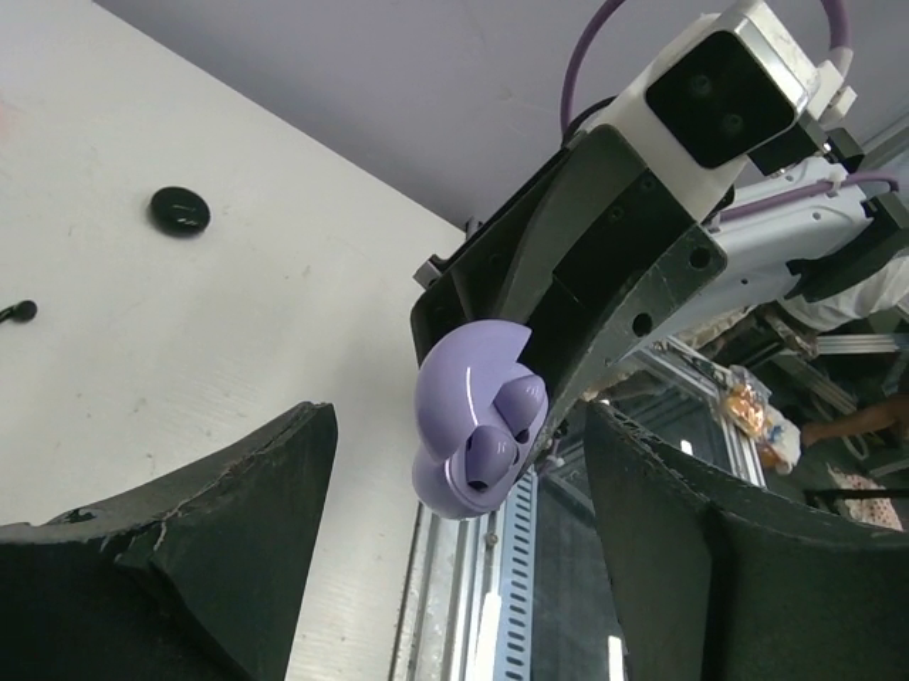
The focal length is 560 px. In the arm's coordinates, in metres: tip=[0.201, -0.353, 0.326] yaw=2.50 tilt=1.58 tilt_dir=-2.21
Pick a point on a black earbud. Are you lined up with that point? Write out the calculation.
Black earbud: pixel (23, 311)
Going straight down, the gripper lands at: (455, 413)
Gap right in the image ≈ -0.174 m
Gap up in the image ≈ 0.177 m
Image right, in the arm's axes = (cos(yaw), sin(yaw)) = (cos(2.50), sin(2.50)) = (-0.801, 0.598)
Image up, in the arm's axes = (-sin(yaw), cos(yaw)) = (-0.598, -0.801)
Move = gap right × image right + gap up × image up = -0.174 × (-0.801, 0.598) + 0.177 × (-0.598, -0.801) = (0.034, -0.246) m
Goal = tip + move = (0.201, -0.353) + (0.034, -0.246) = (0.235, -0.599) m
Length of the move = √(0.034² + (-0.246)²) = 0.248 m
Lined up (within 0.02 m)? 0.248 ≥ 0.02, so no
